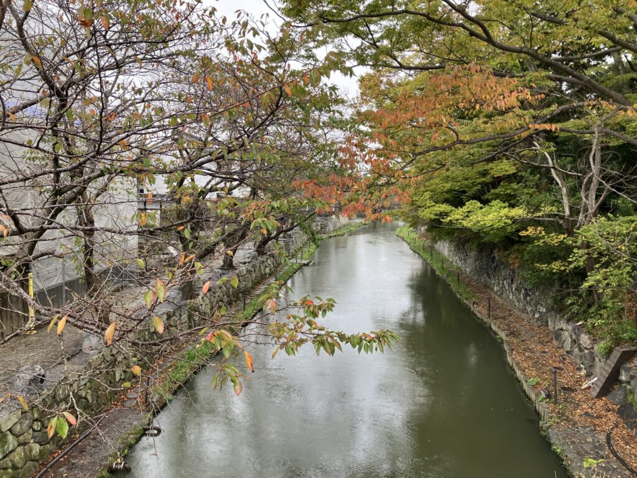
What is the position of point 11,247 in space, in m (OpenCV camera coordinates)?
(-6.97, 0.19, 8.92)

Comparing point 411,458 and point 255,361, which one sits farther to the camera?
point 255,361

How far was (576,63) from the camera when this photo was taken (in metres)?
11.3

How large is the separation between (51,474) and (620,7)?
10.9 metres

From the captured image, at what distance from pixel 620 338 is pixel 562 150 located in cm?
668

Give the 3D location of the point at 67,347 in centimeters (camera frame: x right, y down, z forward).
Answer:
(-529, 229, 827)

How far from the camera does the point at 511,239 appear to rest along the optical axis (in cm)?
1439

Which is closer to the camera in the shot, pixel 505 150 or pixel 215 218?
pixel 215 218

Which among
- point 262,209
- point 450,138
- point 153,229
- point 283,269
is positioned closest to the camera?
point 262,209

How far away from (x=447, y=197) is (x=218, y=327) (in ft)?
46.0

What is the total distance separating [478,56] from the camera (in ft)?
27.3

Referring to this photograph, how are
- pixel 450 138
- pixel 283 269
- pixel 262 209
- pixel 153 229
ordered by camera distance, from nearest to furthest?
pixel 262 209
pixel 153 229
pixel 450 138
pixel 283 269

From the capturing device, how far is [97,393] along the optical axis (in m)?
7.32

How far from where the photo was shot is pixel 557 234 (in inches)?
389

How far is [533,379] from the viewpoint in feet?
28.7

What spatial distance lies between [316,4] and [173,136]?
3.03 m

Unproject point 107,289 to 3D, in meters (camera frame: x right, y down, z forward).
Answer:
(-1.91, 0.46, 3.55)

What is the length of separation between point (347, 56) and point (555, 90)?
7901 millimetres

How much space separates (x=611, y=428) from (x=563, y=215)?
457cm

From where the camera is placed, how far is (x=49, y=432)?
220 cm

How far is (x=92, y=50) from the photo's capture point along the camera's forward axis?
4945 millimetres

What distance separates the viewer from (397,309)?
15.3 meters
